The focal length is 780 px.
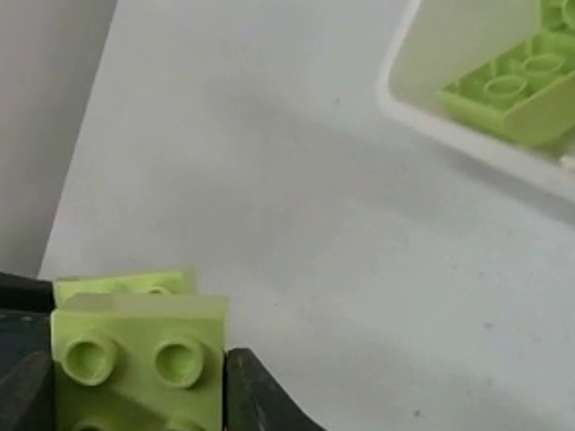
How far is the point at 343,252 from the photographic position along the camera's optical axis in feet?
1.24

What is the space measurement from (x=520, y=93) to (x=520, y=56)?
0.03 meters

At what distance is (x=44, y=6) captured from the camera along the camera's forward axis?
0.71 meters

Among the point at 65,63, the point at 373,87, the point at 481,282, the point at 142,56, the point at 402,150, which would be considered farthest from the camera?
the point at 65,63

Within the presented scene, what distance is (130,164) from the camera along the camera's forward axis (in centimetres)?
59.0

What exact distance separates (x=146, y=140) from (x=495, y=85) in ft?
1.15

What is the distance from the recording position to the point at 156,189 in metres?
0.55

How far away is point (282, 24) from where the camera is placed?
45.9 centimetres

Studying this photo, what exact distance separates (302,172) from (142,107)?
21.9 centimetres

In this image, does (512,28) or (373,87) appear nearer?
(512,28)

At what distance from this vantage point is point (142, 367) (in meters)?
0.13

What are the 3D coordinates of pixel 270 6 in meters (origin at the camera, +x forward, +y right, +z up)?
(0.473, -0.011, 0.123)

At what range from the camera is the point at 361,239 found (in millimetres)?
372

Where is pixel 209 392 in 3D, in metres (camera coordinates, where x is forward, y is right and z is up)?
(0.135, -0.014, -0.031)

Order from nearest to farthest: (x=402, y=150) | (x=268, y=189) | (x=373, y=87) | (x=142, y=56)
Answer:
(x=402, y=150) → (x=373, y=87) → (x=268, y=189) → (x=142, y=56)

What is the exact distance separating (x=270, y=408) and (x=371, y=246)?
0.856 ft

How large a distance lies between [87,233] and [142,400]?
0.52 metres

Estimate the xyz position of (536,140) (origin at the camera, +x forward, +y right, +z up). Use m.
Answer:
(0.264, 0.078, 0.023)

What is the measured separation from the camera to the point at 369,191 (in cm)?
37.4

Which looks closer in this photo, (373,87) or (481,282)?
(481,282)

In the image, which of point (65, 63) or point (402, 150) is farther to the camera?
point (65, 63)

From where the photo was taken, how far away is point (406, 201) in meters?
0.35

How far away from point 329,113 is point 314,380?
13.5 centimetres
